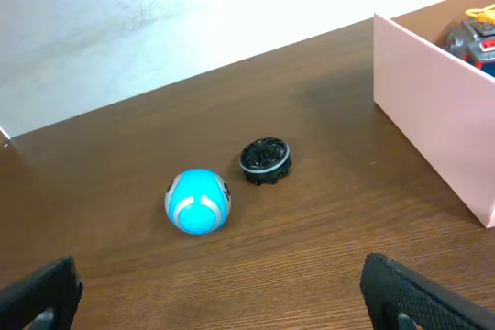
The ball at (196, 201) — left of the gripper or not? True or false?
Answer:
true
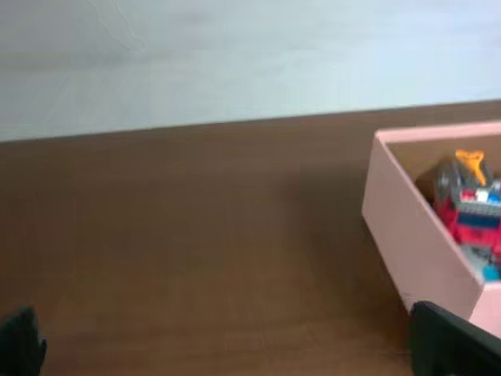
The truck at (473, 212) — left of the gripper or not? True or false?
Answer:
false
